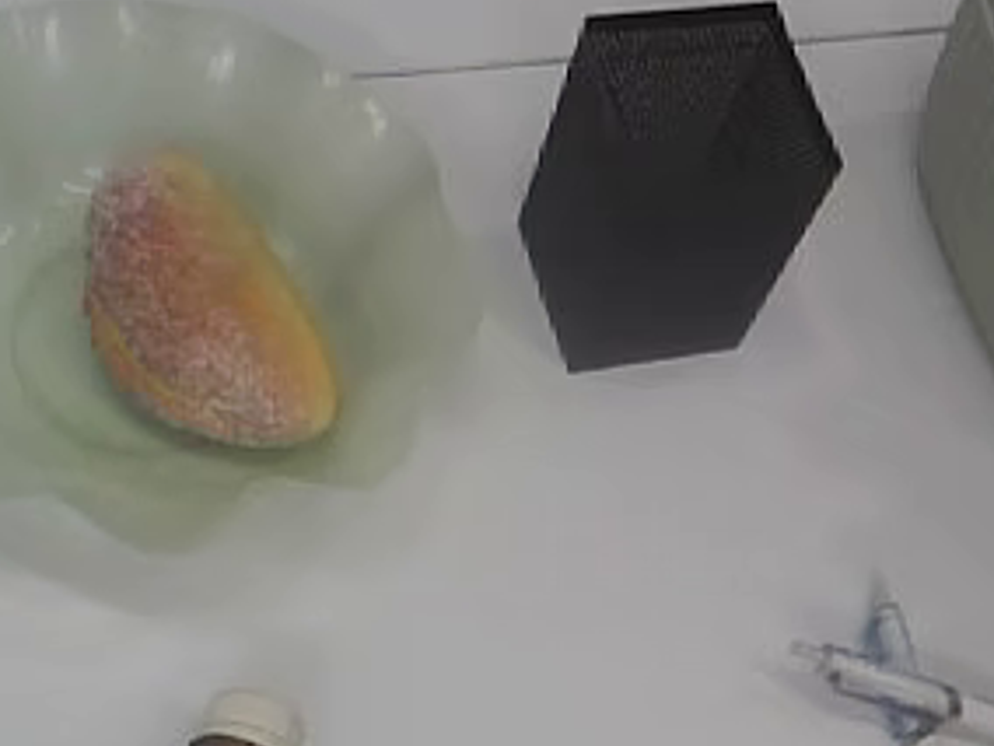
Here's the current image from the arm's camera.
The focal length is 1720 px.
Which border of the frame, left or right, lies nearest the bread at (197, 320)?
left

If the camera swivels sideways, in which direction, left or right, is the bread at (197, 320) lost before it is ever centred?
right

